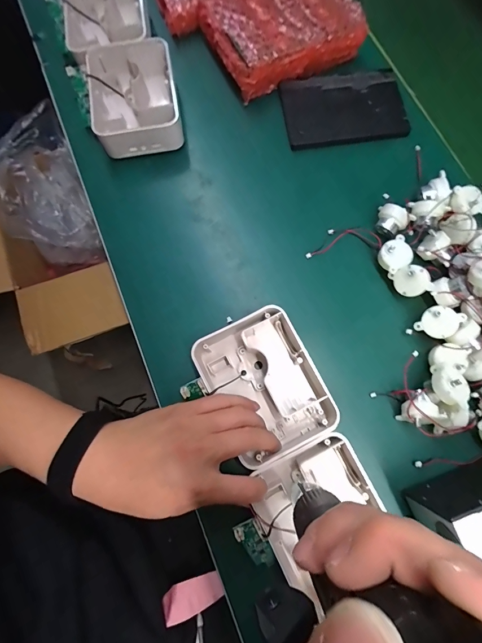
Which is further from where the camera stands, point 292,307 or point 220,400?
point 292,307

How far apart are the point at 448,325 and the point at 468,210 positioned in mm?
134

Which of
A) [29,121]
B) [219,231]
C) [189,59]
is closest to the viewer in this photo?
[219,231]

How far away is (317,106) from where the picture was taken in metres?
0.399

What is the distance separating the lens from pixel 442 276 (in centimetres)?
33.3

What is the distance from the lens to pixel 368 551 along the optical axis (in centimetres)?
10.6

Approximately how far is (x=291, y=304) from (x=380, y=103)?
280 mm

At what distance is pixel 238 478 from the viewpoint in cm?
24.7

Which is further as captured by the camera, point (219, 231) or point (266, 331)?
point (219, 231)

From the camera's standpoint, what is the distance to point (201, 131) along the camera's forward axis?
1.388ft

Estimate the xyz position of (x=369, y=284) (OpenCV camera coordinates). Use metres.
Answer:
(0.143, -0.041, 0.351)

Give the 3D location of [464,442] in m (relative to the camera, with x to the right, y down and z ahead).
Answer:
(0.220, 0.119, 0.309)

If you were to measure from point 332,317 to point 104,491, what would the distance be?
270 mm

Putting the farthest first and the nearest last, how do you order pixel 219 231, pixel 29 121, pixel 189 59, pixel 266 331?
pixel 29 121
pixel 189 59
pixel 219 231
pixel 266 331

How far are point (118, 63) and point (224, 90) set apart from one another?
13.6cm

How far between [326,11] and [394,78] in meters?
0.116

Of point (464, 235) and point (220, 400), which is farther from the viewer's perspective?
point (464, 235)

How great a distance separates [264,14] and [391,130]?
20.8 cm

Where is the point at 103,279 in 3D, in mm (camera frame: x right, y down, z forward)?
(-318, -96, 748)

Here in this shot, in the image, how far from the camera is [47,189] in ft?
2.774

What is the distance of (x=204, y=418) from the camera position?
262 mm

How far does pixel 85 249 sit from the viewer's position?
2.918 ft

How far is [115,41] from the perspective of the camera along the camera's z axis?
15.49 inches
